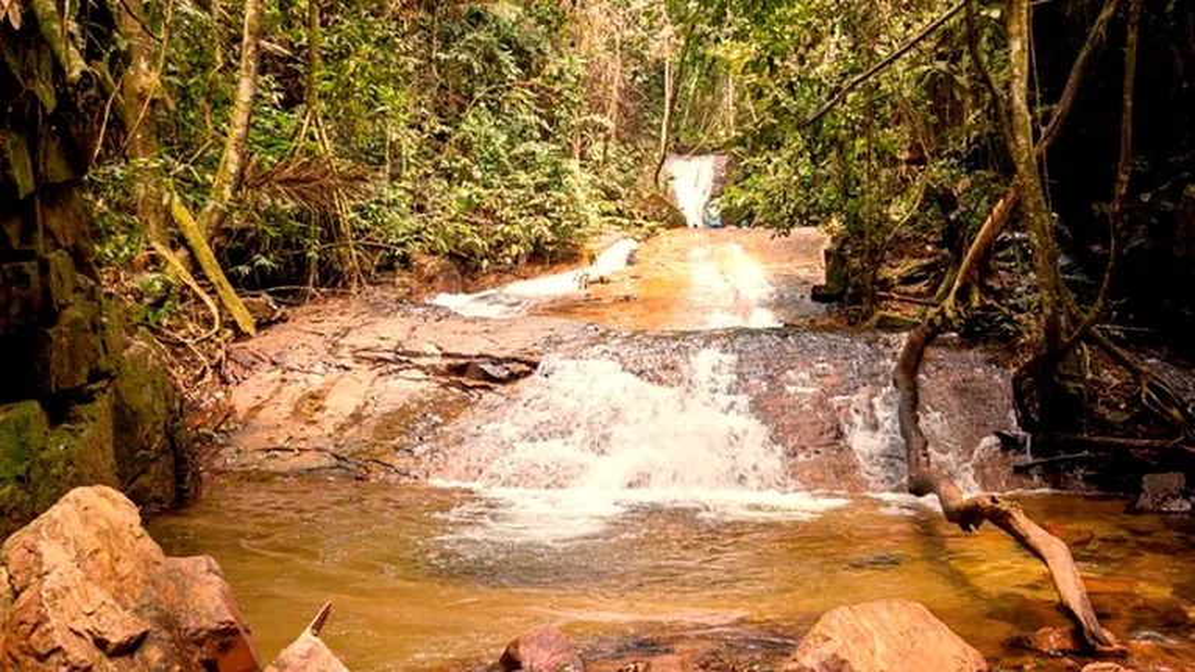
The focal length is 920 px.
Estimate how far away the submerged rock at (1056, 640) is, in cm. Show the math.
Edge pixels: (1022, 641), (1081, 641)
True span ≈ 24.7 cm
Span in the image = 1081 - 1022 = 59 px
Distance from the camera = focal length * true span / span in the image = 920 * 24.7 / 59 = 385.2 cm
